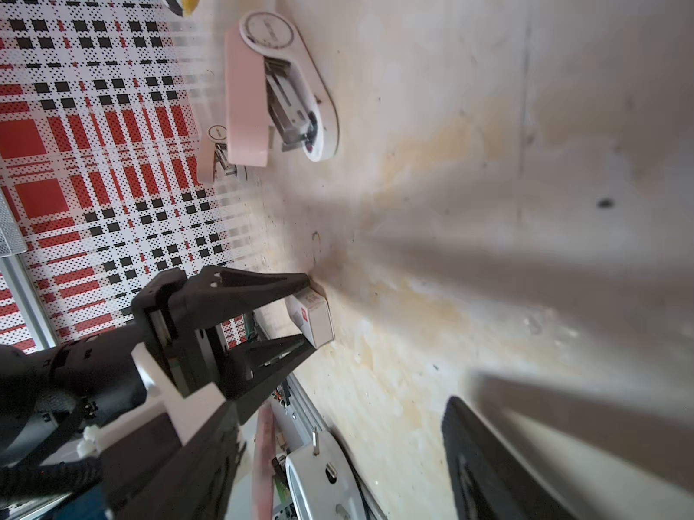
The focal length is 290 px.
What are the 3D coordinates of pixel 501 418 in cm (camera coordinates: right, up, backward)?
(4.7, -4.5, -9.2)

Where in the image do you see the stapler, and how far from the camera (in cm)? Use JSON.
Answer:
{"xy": [280, 90], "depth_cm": 12.5}

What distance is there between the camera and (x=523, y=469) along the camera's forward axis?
0.069 m

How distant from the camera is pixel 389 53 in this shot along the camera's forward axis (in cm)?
8.8

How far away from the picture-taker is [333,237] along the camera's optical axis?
6.39 inches

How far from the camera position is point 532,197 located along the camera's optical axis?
0.064 m

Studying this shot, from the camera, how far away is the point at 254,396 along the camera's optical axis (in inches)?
7.64

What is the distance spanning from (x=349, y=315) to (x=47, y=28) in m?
0.888

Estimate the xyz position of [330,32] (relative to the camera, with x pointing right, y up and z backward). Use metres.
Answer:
(-0.007, 0.083, -0.111)

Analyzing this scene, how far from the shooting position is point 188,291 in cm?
17.1

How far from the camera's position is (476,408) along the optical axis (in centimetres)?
10.0

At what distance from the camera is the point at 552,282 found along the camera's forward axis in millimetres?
66

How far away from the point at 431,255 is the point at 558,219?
4.0 cm

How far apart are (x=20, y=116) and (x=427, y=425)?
90.6 centimetres

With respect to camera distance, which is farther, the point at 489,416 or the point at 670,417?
the point at 489,416

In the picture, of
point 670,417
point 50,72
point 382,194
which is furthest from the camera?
point 50,72

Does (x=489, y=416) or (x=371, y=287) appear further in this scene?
(x=371, y=287)

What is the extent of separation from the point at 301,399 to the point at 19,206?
28.25 inches
